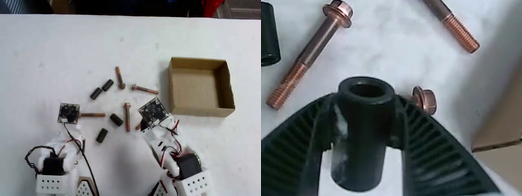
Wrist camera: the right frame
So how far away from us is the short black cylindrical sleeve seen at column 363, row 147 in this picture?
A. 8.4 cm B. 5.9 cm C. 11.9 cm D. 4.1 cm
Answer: C. 11.9 cm
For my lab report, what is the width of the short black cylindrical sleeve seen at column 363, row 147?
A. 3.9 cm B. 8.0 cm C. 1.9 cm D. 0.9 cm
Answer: C. 1.9 cm
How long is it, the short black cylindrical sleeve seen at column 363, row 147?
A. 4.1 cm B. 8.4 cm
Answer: A. 4.1 cm
